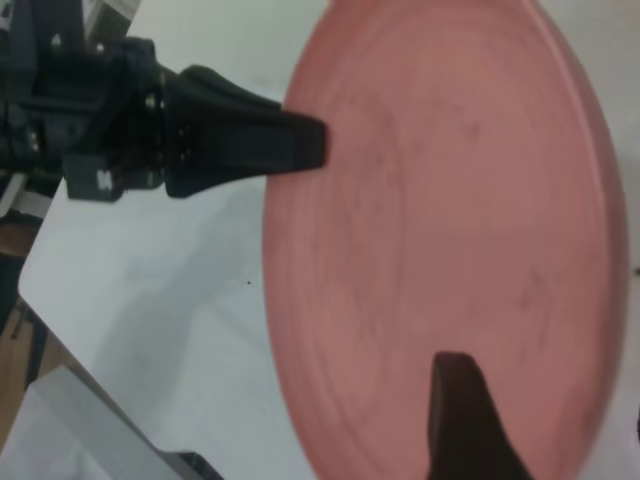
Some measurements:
### Measure the straight-line distance from the surface at (116, 70) to the surface at (167, 450). Give it in millimetres. Say it as you would aloud.
Three hundred thirty-eight millimetres

### Tell me the distance from the camera to the surface at (167, 450). Give it in millimetres. Say it as you would aloud.
Five hundred nine millimetres

### Could you work out the distance between the surface at (174, 372) and the surface at (192, 91), in millimetres? Say it as you would aloud.
Three hundred six millimetres

### So which is further, the surface at (190, 57) or the surface at (116, 70)?
The surface at (190, 57)

### What's the camera's distance to the surface at (192, 91), in millimetres? Say it as you would aloud.
Two hundred ninety-six millimetres

### How far is the surface at (264, 57) from me, looking through this camera, in millimetres? Say it as you would aloud.
Five hundred sixty-six millimetres

